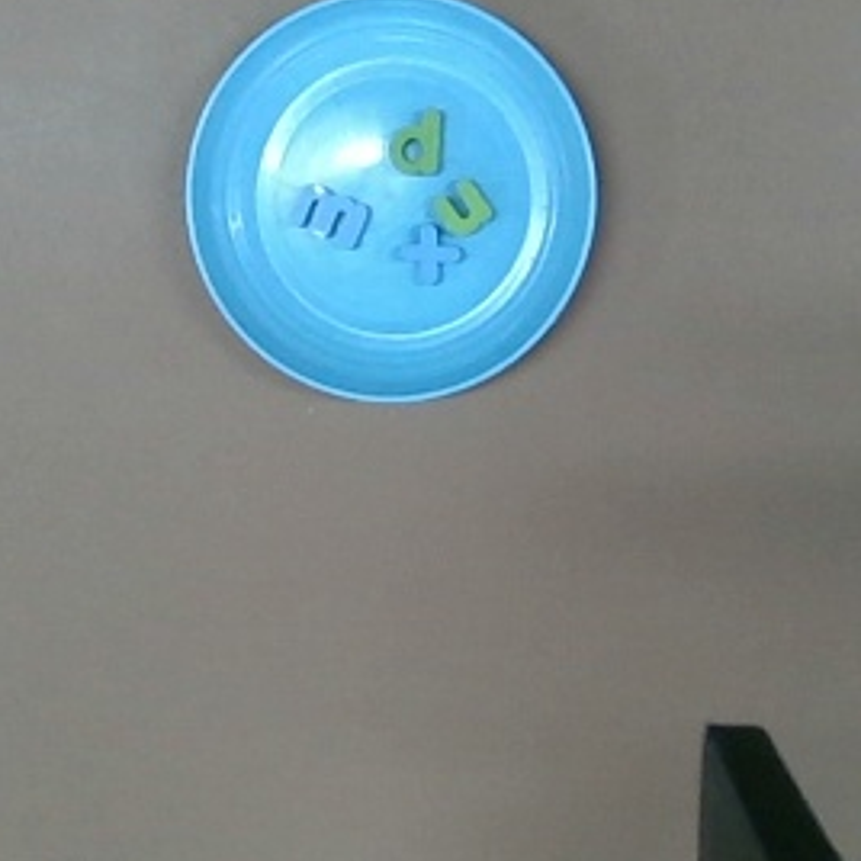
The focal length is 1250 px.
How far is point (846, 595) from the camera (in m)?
0.63
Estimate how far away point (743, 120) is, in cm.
61.2
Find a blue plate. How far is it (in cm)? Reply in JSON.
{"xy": [390, 165], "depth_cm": 61.8}
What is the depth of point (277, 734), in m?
0.66
